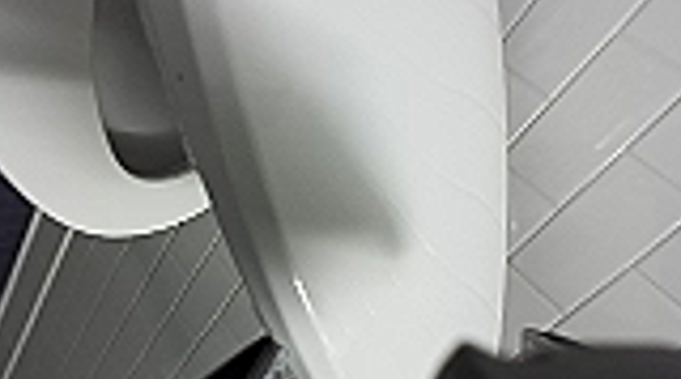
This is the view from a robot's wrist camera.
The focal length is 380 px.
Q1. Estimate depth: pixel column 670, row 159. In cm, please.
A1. About 32.9 centimetres.

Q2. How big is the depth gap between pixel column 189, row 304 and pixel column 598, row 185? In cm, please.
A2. About 29.9 centimetres.

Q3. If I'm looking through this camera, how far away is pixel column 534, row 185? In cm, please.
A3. About 37.7 centimetres.

